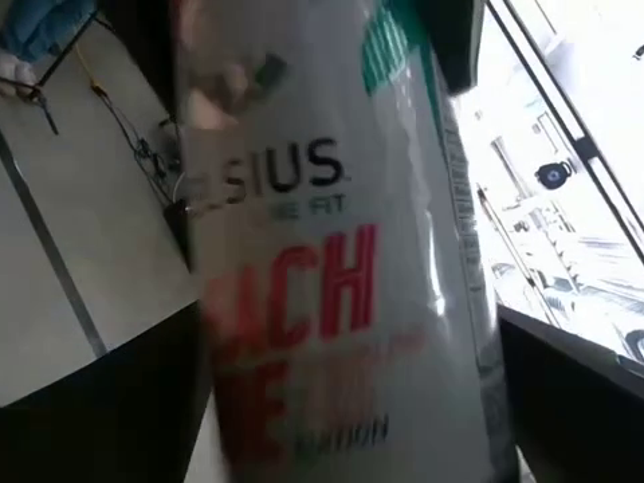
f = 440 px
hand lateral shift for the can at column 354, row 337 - 0.5 cm left
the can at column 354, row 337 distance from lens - 6.8 cm
